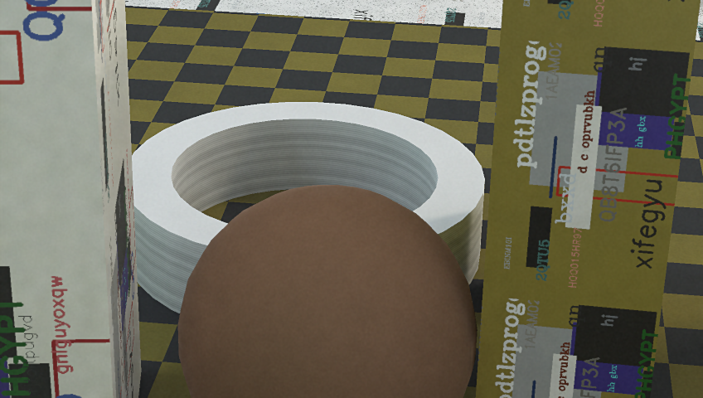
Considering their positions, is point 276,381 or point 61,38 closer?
point 61,38

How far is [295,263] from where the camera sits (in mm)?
325

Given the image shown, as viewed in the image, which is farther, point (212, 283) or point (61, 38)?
point (212, 283)

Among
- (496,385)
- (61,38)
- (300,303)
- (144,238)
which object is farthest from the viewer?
(144,238)

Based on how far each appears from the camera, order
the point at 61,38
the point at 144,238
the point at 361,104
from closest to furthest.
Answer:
the point at 61,38
the point at 144,238
the point at 361,104

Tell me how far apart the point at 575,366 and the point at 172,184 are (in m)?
0.146

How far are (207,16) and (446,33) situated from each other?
0.096 meters

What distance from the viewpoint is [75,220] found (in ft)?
0.978

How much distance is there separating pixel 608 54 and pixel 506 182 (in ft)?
0.114

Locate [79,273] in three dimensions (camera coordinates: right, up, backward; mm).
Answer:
(-52, -14, -303)

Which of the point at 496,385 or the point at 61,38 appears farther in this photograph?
the point at 496,385

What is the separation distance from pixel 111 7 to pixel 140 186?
0.412ft

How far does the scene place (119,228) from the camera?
33.5cm

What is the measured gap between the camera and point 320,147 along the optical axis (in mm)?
487

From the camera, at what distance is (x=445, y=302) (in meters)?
0.333

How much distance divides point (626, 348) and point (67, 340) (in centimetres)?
11.8

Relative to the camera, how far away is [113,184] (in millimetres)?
322

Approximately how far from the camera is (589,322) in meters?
0.335

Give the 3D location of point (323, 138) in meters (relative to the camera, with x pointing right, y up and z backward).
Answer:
(-0.009, 0.019, -0.486)

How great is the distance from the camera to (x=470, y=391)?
394 millimetres

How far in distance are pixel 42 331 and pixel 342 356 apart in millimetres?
60

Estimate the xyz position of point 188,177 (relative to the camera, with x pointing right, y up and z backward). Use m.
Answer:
(-0.048, 0.006, -0.467)

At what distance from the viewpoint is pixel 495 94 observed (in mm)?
566
